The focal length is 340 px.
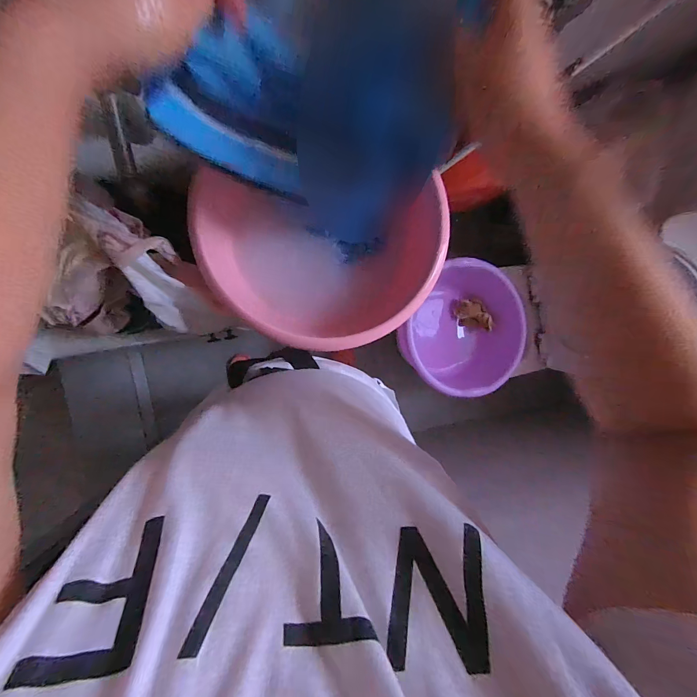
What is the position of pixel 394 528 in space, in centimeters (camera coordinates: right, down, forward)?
(3.1, 12.0, 22.6)

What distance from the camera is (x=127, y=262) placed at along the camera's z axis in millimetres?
427

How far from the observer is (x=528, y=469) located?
1167 millimetres

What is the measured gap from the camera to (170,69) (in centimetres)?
23.3

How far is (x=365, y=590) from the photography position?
196 millimetres

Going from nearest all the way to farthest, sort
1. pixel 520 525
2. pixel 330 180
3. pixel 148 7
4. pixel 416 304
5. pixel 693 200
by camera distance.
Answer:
pixel 148 7
pixel 416 304
pixel 330 180
pixel 693 200
pixel 520 525

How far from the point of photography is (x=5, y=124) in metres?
0.178

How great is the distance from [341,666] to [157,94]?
358mm

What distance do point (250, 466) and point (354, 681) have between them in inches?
5.57

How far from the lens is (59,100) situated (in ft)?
0.627

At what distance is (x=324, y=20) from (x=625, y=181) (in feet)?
2.682

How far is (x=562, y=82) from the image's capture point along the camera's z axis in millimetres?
608

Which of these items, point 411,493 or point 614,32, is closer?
point 411,493

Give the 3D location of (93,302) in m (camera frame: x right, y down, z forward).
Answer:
(-0.339, -0.062, 0.459)

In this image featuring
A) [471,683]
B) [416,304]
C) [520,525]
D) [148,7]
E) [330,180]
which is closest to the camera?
[471,683]

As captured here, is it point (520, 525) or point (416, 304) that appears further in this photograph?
point (520, 525)

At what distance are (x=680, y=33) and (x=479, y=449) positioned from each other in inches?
49.09

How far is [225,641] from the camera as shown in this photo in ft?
0.529

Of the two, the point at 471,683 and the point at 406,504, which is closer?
the point at 471,683

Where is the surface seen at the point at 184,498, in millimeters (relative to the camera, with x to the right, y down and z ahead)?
(-105, 95, 218)

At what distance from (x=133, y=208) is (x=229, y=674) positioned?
0.561m

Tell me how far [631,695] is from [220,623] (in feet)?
0.606

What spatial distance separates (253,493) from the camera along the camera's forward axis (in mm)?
233
